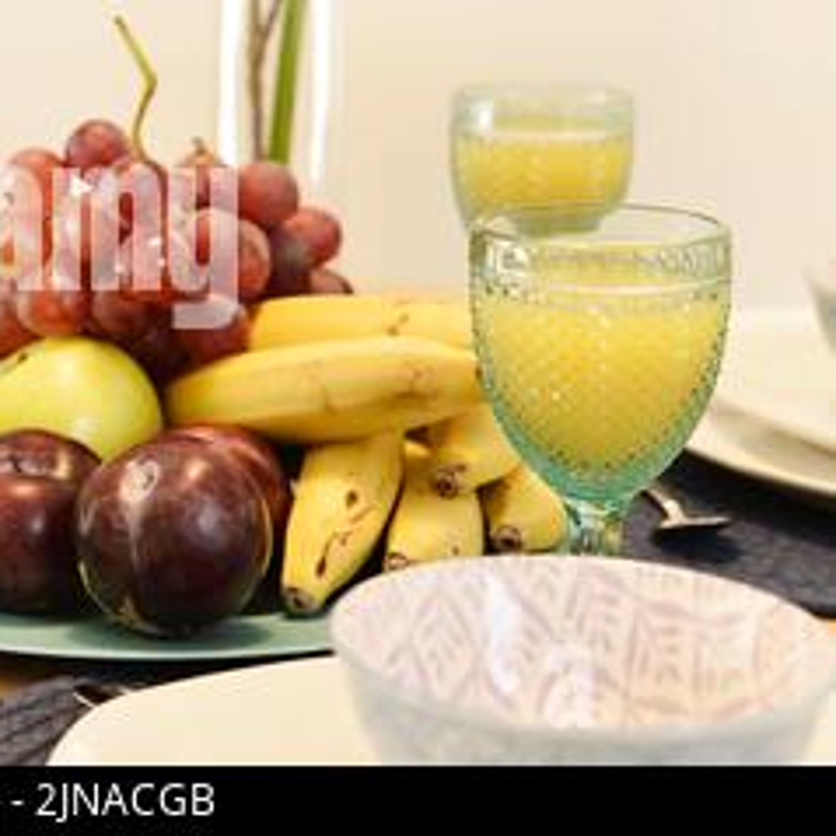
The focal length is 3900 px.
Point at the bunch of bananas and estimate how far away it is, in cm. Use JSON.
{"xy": [376, 438], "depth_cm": 138.1}
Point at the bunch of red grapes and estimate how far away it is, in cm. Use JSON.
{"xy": [145, 250], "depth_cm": 140.4}
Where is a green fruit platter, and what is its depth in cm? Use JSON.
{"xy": [131, 428], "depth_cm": 140.0}
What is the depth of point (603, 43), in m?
2.388
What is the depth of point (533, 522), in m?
1.379
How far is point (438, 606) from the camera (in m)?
1.118
